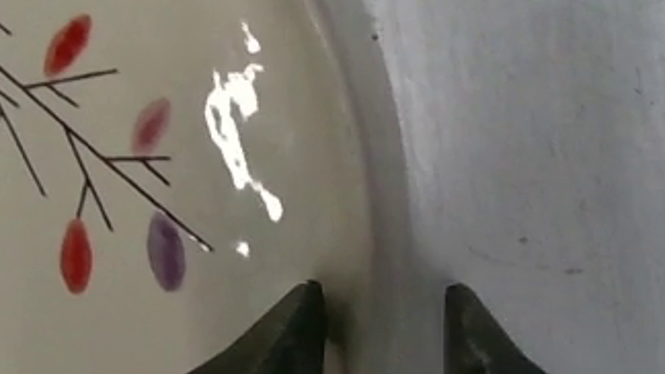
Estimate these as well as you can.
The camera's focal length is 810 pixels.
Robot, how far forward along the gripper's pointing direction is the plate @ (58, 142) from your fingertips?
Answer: Around 31 millimetres
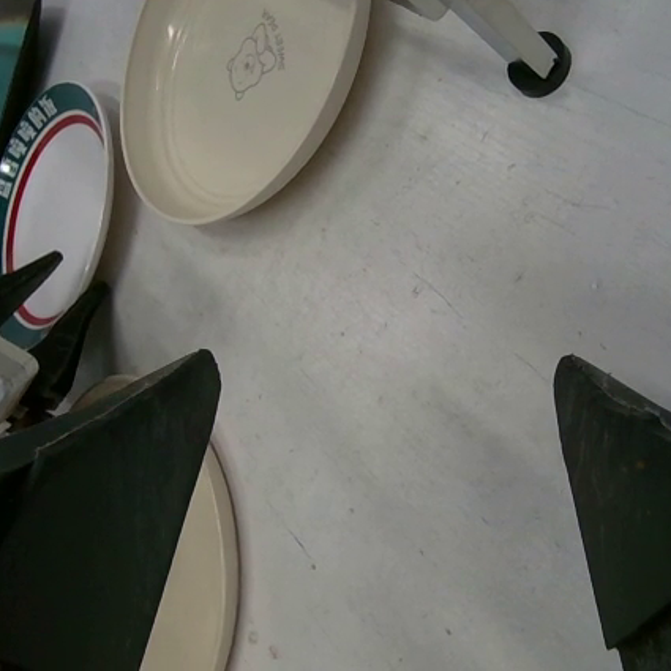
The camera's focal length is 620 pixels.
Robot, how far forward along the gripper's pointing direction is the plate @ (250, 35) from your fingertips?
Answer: Around 254 millimetres
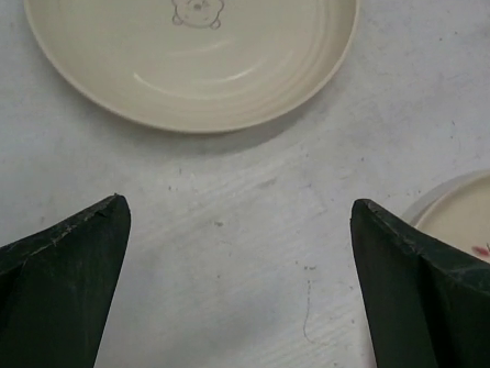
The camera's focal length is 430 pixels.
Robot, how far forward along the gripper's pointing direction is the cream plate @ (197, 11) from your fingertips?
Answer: Around 164 millimetres
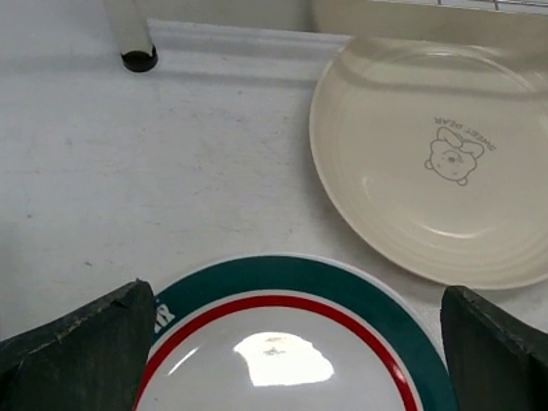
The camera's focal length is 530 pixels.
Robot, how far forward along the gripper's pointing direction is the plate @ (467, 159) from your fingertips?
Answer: Around 178 millimetres
